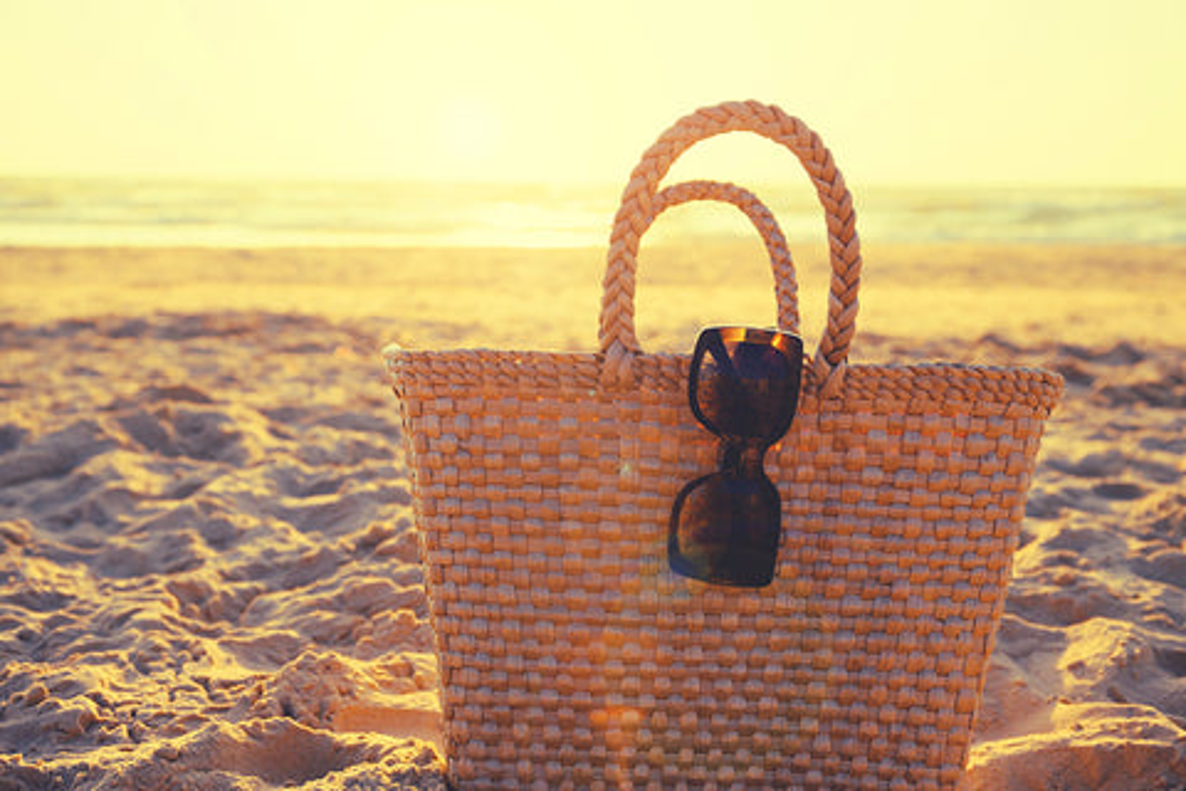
width across the bag handle at pixel (643,213):
141 mm.
the sunglasses at pixel (744,433) actual length:
140 mm.
the dark sunglasses lens at pixel (727,530) est. width:
59 mm.
Euclidean the sunglasses at pixel (744,433)–the bag handle at pixel (643,213):
133 mm.
